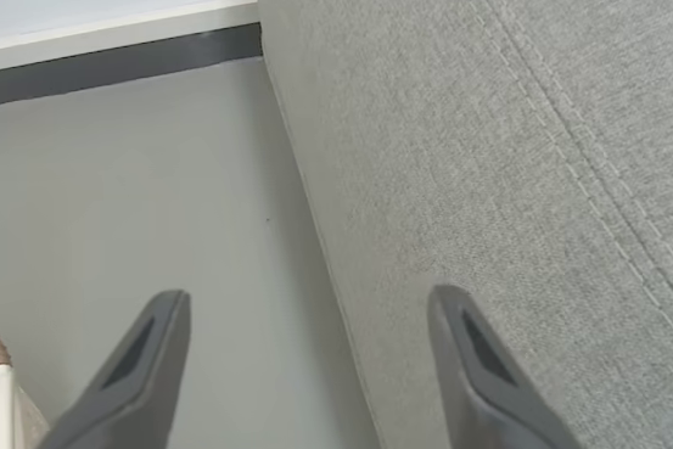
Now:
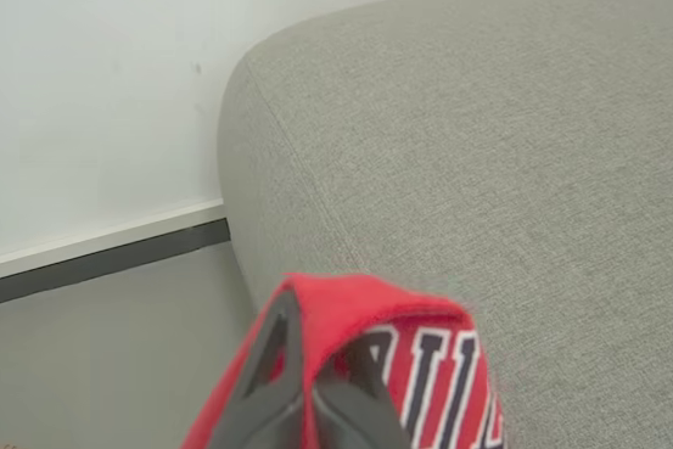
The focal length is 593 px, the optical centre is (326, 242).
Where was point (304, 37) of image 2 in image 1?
out of view
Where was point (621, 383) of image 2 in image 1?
out of view
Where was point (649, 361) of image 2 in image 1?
out of view
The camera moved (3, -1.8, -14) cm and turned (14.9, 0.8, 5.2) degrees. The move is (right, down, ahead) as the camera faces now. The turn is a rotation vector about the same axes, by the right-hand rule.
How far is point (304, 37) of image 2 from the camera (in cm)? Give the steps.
Same point in image 1: out of view, so can't triangulate
Depth: about 44.0 cm
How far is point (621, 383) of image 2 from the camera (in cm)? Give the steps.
Same point in image 1: out of view, so can't triangulate
Depth: about 22.7 cm
